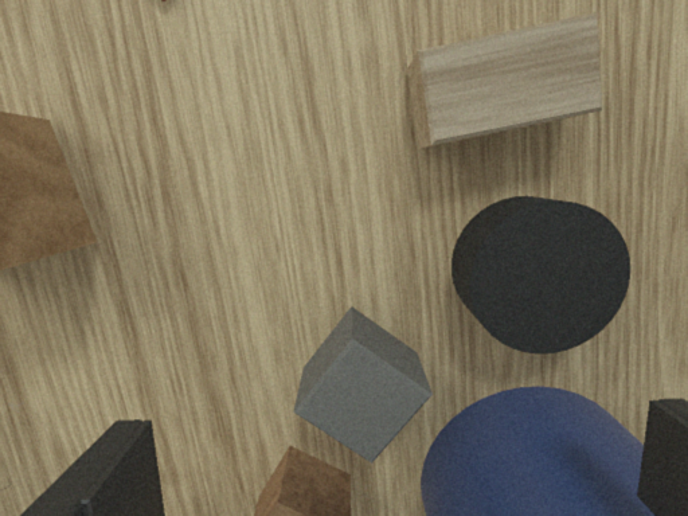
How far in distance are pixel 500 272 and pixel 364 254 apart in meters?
0.04

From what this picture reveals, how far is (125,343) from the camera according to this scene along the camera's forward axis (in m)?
0.14

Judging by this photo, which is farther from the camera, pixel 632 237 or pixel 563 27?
pixel 632 237

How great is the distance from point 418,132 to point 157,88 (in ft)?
0.28

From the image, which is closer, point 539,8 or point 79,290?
point 539,8

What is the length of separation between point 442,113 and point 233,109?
0.216ft

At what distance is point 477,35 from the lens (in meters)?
0.12

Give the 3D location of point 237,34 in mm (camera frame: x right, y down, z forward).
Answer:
(-33, -69, 122)

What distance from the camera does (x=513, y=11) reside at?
0.12 m

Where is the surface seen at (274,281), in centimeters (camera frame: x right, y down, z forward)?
(-2.4, 0.8, 13.9)

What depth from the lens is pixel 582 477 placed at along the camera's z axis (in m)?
0.10

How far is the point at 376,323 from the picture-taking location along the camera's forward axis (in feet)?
0.47

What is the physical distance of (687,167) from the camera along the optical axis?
0.423 feet

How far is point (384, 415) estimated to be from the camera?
4.59 inches

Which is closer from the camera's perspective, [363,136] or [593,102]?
[593,102]

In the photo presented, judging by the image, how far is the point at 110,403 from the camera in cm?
15.0

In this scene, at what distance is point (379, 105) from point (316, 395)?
3.61 inches
